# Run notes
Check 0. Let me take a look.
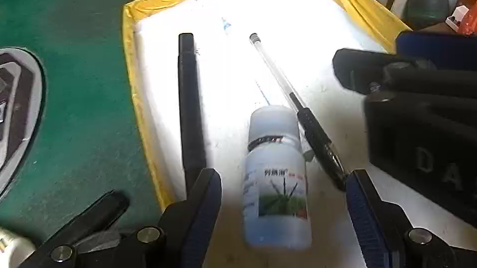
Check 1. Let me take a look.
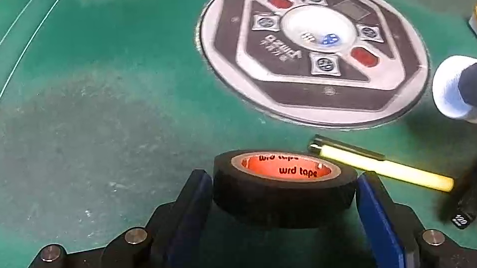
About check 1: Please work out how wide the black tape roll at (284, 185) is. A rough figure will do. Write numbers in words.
Five centimetres
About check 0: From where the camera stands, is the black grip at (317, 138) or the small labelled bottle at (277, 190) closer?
The small labelled bottle
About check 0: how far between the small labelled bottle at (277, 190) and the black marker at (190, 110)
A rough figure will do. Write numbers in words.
Eight centimetres
